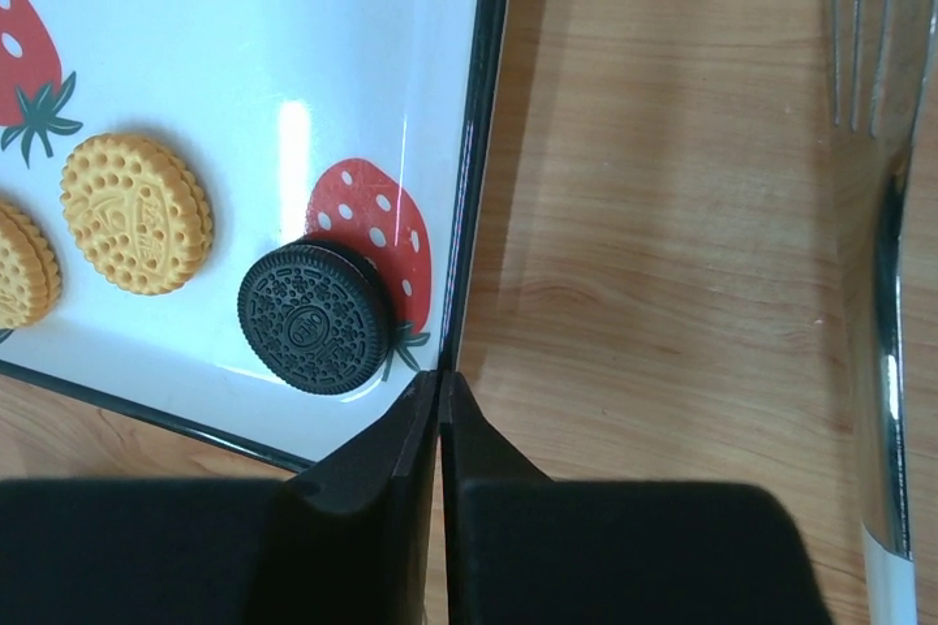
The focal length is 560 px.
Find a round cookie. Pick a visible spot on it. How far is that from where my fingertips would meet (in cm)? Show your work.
Where the fingertips would meet: pixel (439, 383), depth ≈ 14.9 cm
Round cookie: pixel (132, 198), depth ≈ 16.2 cm
Forward = object depth - fingertip depth = 16.2 - 14.9 = 1.3 cm
Right of the fingertips ≈ -9.0 cm
Down from the fingertips ≈ -5.2 cm
Total distance = sqrt(forward^2 + right^2 + down^2) = sqrt(1.3^2 + (-9.0)^2 + (-5.2)^2) = 10.5 cm
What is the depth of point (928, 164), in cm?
11.3
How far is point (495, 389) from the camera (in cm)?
16.5
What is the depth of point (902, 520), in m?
0.14
